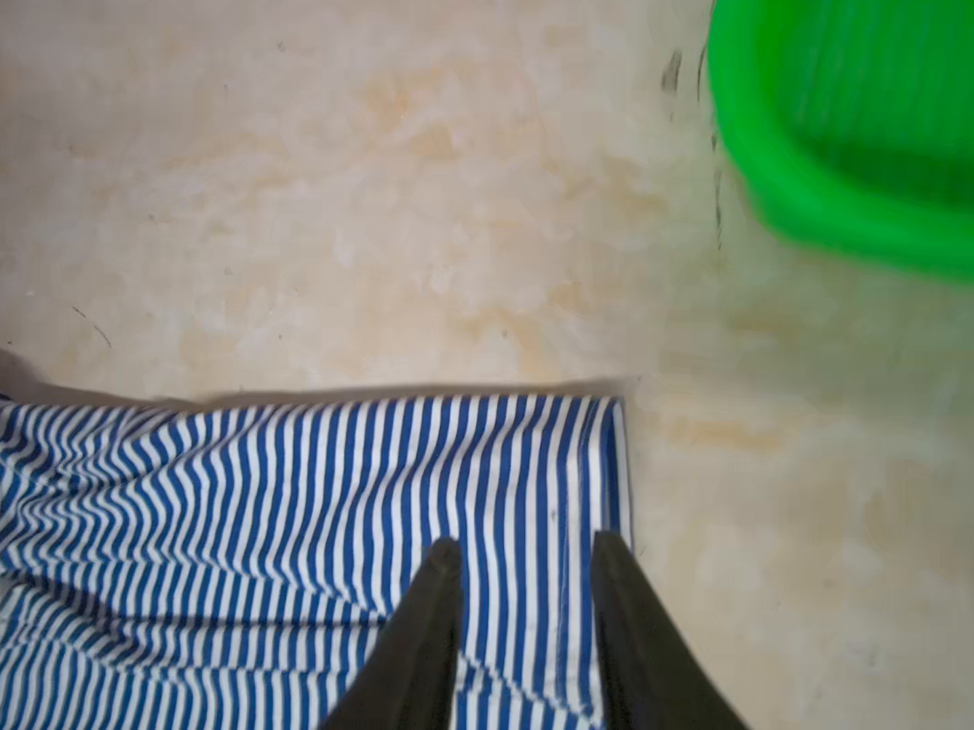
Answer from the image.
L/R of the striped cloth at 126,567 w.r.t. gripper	Left.
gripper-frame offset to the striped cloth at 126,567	22 cm to the left, then 14 cm down, then 11 cm forward.
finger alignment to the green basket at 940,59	21 cm to the right, then 9 cm up.
